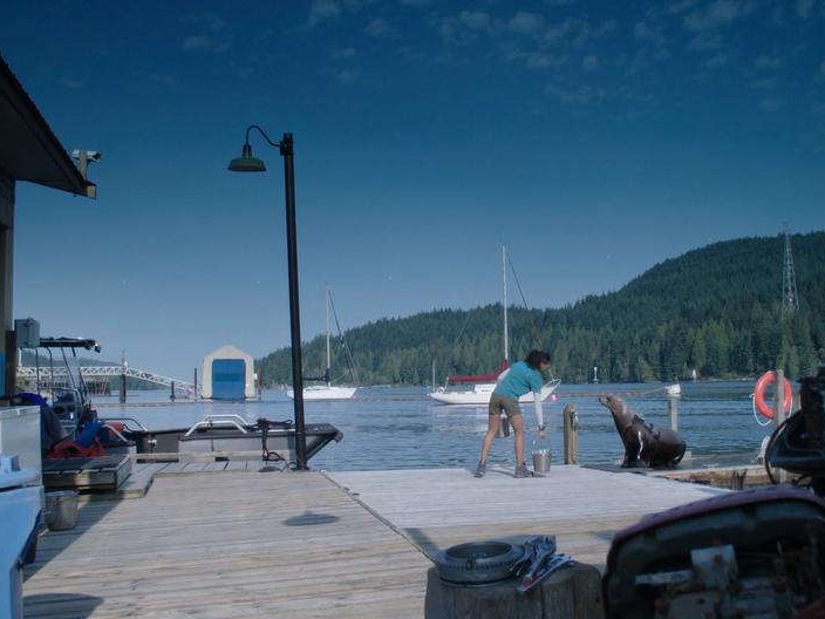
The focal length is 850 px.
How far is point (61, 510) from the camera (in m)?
6.28
